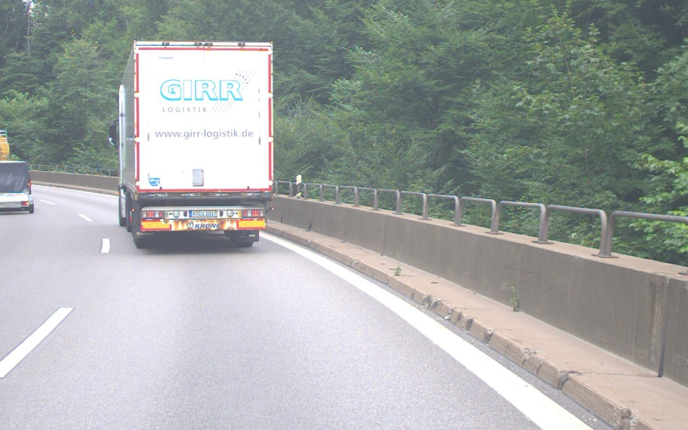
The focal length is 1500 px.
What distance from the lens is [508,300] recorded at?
16686 mm

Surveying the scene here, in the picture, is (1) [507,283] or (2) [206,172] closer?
(1) [507,283]

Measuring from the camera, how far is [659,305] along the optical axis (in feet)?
35.8

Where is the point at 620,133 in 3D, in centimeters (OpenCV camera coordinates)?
(547, -161, 2986)

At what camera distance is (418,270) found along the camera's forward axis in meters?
21.4

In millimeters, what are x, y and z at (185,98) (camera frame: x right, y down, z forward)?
(-2825, -2077, 26805)

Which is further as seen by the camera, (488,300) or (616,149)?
(616,149)

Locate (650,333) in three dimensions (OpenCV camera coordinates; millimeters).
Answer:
(2264, 869, 11171)

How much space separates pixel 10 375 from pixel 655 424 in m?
5.10

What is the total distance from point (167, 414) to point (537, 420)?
2.33 meters

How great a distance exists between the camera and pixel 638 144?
107ft

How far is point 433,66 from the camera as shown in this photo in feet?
196

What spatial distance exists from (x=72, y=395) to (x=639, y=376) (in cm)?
395

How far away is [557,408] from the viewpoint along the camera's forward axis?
32.2ft

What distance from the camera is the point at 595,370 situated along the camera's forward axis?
10776 mm

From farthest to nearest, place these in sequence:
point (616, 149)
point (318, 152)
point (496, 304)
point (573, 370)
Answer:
1. point (318, 152)
2. point (616, 149)
3. point (496, 304)
4. point (573, 370)

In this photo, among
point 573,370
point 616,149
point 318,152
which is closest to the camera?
point 573,370

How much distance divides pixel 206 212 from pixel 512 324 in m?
13.9

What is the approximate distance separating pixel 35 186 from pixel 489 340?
134 ft

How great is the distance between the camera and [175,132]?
2679cm

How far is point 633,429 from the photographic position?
28.6ft

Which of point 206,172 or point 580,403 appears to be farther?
point 206,172

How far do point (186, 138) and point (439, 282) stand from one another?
907cm
